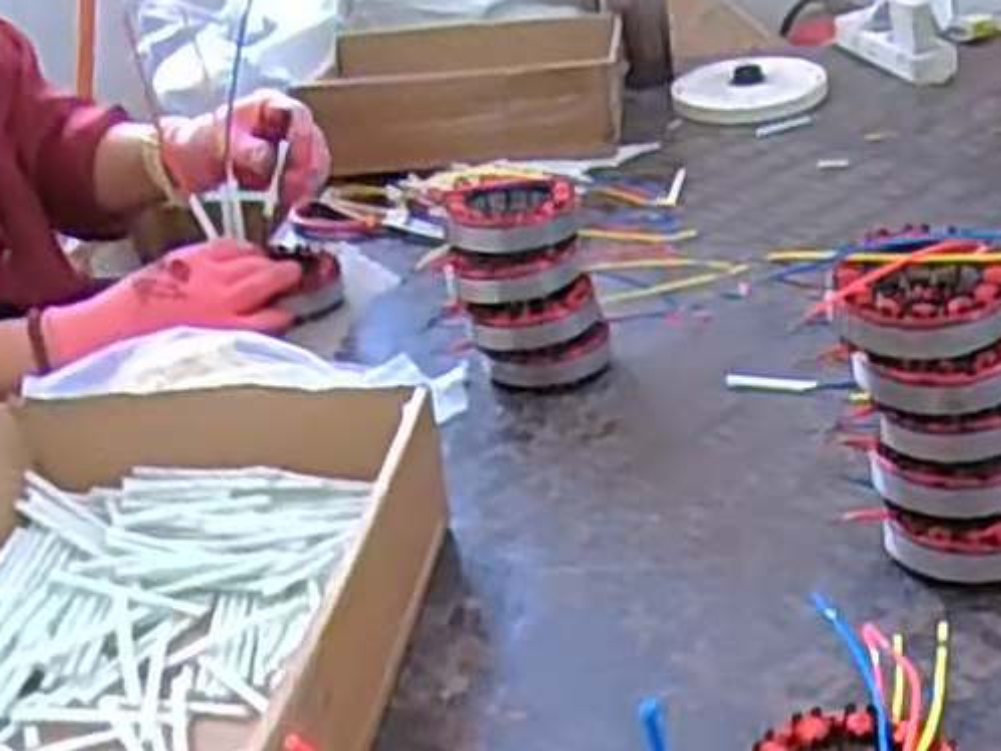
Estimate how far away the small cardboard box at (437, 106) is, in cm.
136.9
